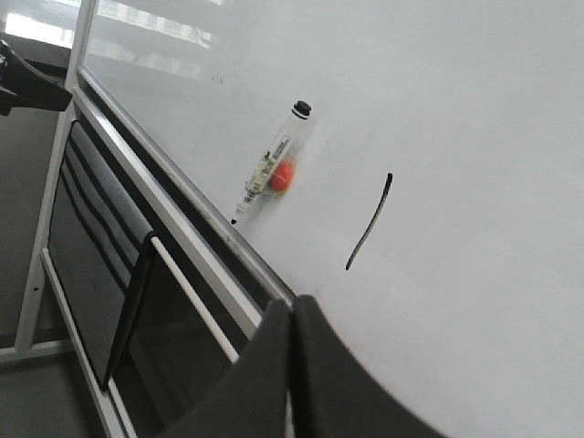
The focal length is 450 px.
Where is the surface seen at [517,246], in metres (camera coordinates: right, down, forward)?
(0.123, 0.021, 0.249)

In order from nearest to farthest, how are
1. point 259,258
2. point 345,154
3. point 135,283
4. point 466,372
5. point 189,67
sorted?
point 466,372
point 345,154
point 259,258
point 189,67
point 135,283

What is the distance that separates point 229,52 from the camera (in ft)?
1.539

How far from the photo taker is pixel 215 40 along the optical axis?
48.9 cm

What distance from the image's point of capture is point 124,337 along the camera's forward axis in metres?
0.670

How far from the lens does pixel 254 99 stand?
1.422 feet

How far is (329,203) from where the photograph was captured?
14.01 inches

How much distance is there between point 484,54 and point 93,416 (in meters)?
1.267

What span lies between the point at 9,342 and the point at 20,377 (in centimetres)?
11.0

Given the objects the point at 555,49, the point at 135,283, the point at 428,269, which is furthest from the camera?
the point at 135,283

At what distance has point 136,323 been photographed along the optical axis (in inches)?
25.86

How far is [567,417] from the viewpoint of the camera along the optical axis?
0.229 metres

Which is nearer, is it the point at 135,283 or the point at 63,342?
the point at 135,283

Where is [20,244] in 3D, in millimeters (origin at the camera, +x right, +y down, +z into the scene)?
(-620, 78, 1016)

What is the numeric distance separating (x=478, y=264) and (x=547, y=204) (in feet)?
0.165

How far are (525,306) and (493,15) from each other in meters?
0.167

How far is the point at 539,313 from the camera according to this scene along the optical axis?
240mm

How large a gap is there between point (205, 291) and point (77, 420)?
35.60 inches

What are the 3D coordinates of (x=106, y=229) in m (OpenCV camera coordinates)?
(-0.295, 0.031, 0.701)

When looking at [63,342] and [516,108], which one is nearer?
[516,108]

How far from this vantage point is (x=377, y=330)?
0.318 metres

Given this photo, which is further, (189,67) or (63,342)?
(63,342)

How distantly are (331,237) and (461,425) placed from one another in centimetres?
15.3
